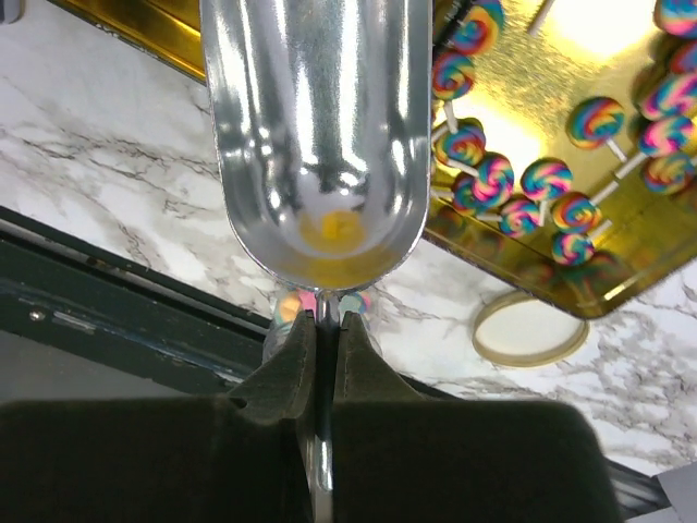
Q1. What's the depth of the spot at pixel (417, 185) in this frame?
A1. about 11.2 cm

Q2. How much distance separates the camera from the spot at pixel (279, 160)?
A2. about 11.3 cm

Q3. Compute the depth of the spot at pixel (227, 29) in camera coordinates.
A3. about 10.1 cm

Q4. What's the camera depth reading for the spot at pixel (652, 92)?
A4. about 20.1 cm

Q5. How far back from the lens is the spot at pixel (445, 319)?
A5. about 34.2 cm

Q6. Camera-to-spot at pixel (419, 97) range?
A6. about 10.5 cm

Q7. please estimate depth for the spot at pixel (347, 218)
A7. about 11.7 cm

